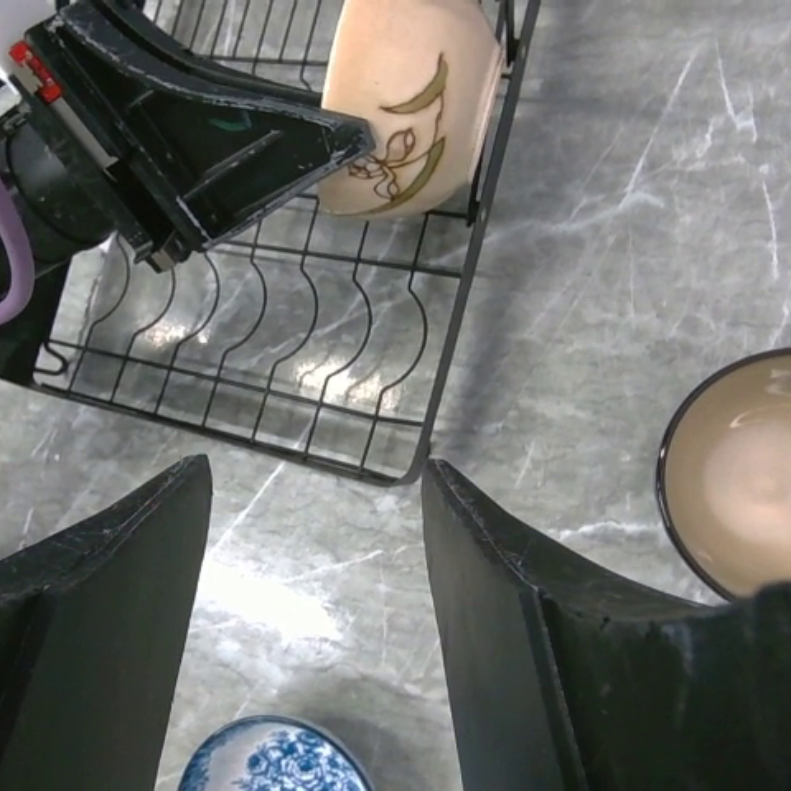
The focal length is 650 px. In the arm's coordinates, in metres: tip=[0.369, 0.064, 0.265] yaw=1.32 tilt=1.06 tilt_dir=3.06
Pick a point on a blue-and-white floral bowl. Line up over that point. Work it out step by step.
Blue-and-white floral bowl: at (259, 753)
Spot straight below the gripper: (452, 486)
Error right in the picture ≈ -0.115 m
Error up in the picture ≈ -0.159 m
Picture right, in the arm's axes = (cos(yaw), sin(yaw)) = (cos(1.32), sin(1.32)) = (0.248, 0.969)
Picture up, in the arm's axes = (-sin(yaw), cos(yaw)) = (-0.969, 0.248)
Move = error right * picture right + error up * picture up = -0.115 * (0.248, 0.969) + (-0.159) * (-0.969, 0.248) = (0.126, -0.151) m
Goal = tip + move = (0.369, 0.064) + (0.126, -0.151) = (0.495, -0.087) m
Length of the move = sqrt(0.126^2 + (-0.151)^2) = 0.197 m
Lined up before the move (within 0.02 m)? 0.197 >= 0.02, so no
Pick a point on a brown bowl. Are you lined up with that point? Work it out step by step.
Brown bowl: at (753, 468)
Spot straight below the gripper: (452, 486)
Error right in the picture ≈ 0.159 m
Error up in the picture ≈ 0.008 m
Picture right, in the arm's axes = (cos(yaw), sin(yaw)) = (cos(1.32), sin(1.32)) = (0.248, 0.969)
Picture up, in the arm's axes = (-sin(yaw), cos(yaw)) = (-0.969, 0.248)
Move = error right * picture right + error up * picture up = 0.159 * (0.248, 0.969) + 0.008 * (-0.969, 0.248) = (0.032, 0.156) m
Goal = tip + move = (0.369, 0.064) + (0.032, 0.156) = (0.401, 0.220) m
Length of the move = sqrt(0.032^2 + 0.156^2) = 0.159 m
Lined up (within 0.02 m)? 0.159 >= 0.02, so no
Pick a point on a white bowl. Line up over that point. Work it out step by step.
White bowl: at (416, 65)
Spot straight below the gripper: (452, 486)
Error right in the picture ≈ 0.012 m (measured parallel to the ground, though from here the point appears left of the landing spot)
Error up in the picture ≈ 0.160 m
Picture right, in the arm's axes = (cos(yaw), sin(yaw)) = (cos(1.32), sin(1.32)) = (0.248, 0.969)
Picture up, in the arm's axes = (-sin(yaw), cos(yaw)) = (-0.969, 0.248)
Move = error right * picture right + error up * picture up = 0.012 * (0.248, 0.969) + 0.160 * (-0.969, 0.248) = (-0.152, 0.051) m
Goal = tip + move = (0.369, 0.064) + (-0.152, 0.051) = (0.217, 0.115) m
Length of the move = sqrt((-0.152)^2 + 0.051^2) = 0.160 m
Lined up before the move (within 0.02 m)? 0.160 >= 0.02, so no
